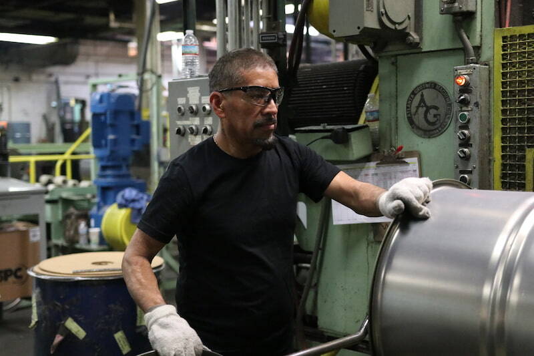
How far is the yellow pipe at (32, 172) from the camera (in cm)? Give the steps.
Endpoints: (32, 159), (32, 183)
Physical span ≈ 27.5 cm
Span in the image = 183 − 159 = 24 px
Focal length ≈ 630 px
Distance = focal length × physical span ÷ span in the image = 630 × 27.5 ÷ 24 = 721.9 cm
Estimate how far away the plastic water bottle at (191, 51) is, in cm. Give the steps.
Endpoints: (190, 29), (190, 78)
Physical span ≈ 25.8 cm
Span in the image = 78 − 29 = 49 px
Distance = focal length × physical span ÷ span in the image = 630 × 25.8 ÷ 49 = 331.7 cm
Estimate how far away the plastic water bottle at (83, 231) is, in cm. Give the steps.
Endpoints: (83, 220), (83, 245)
Physical span ≈ 23.6 cm
Span in the image = 245 − 220 = 25 px
Distance = focal length × physical span ÷ span in the image = 630 × 23.6 ÷ 25 = 594.7 cm
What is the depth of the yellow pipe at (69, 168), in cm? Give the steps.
Endpoints: (68, 159), (69, 178)
Physical span ≈ 23.5 cm
Span in the image = √((69 − 68)² + (178 − 159)²) = 19 px
Distance = focal length × physical span ÷ span in the image = 630 × 23.5 ÷ 19 = 779.2 cm
